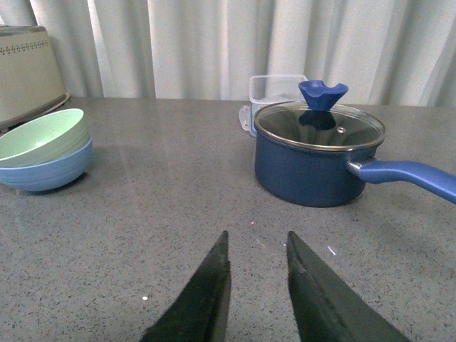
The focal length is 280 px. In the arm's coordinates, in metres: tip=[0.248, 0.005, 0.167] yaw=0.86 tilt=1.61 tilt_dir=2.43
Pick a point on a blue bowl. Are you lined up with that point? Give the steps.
Blue bowl: at (51, 174)
Going straight down, the gripper lands: below the image
Error right in the image ≈ -0.242 m
Error up in the image ≈ 0.248 m
Image right, in the arm's axes = (cos(yaw), sin(yaw)) = (cos(0.86), sin(0.86)) = (0.652, 0.758)
Image up, in the arm's axes = (-sin(yaw), cos(yaw)) = (-0.758, 0.652)
Move = error right × image right + error up × image up = -0.242 × (0.652, 0.758) + 0.248 × (-0.758, 0.652) = (-0.346, -0.022) m
Goal = tip + move = (0.248, 0.005) + (-0.346, -0.022) = (-0.098, -0.017) m
Distance to move = √((-0.346)² + (-0.022)²) = 0.347 m
Lined up (within 0.02 m)? 0.347 ≥ 0.02, so no
